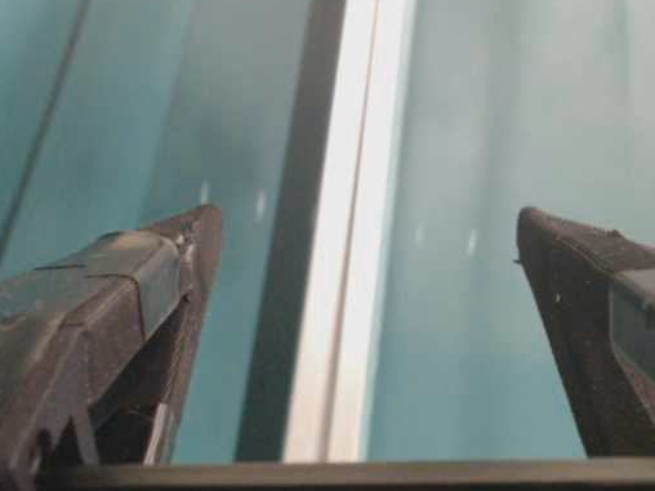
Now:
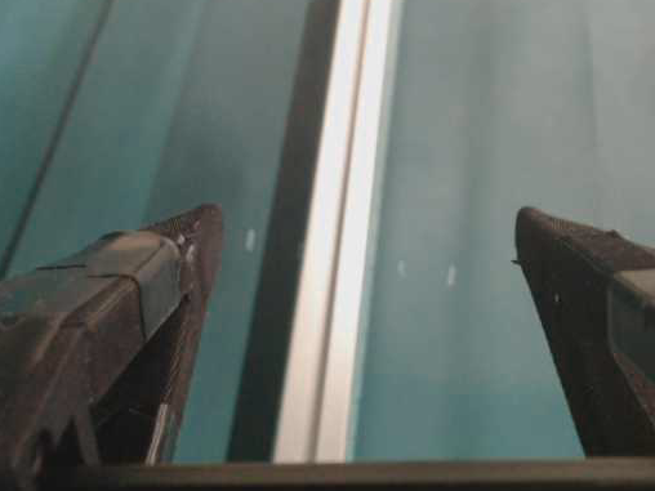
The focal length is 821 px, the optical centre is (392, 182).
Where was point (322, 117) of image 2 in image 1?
[336, 69]
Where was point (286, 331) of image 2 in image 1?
[298, 304]
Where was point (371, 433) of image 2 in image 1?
[389, 413]
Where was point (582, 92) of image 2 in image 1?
[614, 39]
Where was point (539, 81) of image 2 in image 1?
[569, 28]
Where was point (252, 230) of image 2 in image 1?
[261, 193]
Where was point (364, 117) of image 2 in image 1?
[380, 70]
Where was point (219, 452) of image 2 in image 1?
[228, 434]
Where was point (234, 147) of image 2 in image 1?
[241, 102]
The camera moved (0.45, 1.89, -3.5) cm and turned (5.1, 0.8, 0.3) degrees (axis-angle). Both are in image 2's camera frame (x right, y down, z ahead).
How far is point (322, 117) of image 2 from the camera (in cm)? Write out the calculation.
In image 1: (336, 69)
Lens distortion: small
Without the rotation = (336, 69) rotated by (-5.1, -0.8, -0.3) degrees = (325, 143)
Disparity in y = 143 - 117 = 26 px
Pixels from centre = 143 - 182 = -39 px
Depth = (focal length × move down - pixels from centre × move ahead) / disparity = (821 × 1.89 - (-39) × (-3.5)) / 26 = (1551.69 - 136.5) / 26 = 1415.19 / 26 = 54.4 cm
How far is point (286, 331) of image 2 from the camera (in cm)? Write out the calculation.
In image 1: (298, 304)
Lens distortion: small
Without the rotation = (298, 304) rotated by (-5.1, -0.8, -0.3) degrees = (285, 381)
Disparity in y = 381 - 331 = 50 px
Pixels from centre = 381 - 182 = 199 px
Depth = (focal length × move down - pixels from centre × move ahead) / disparity = (821 × 1.89 - 199 × (-3.5)) / 50 = (1551.69 - (-696.5)) / 50 = 2248.19 / 50 = 45.0 cm
